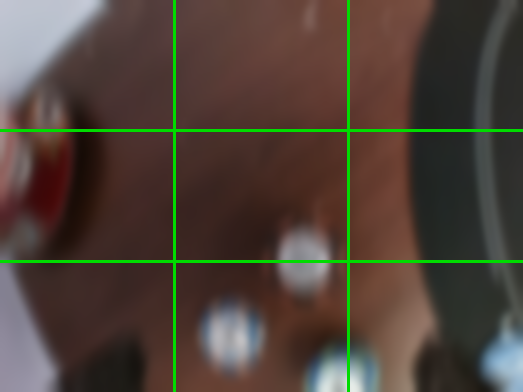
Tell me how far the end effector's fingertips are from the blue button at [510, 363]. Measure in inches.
about 6.7 inches

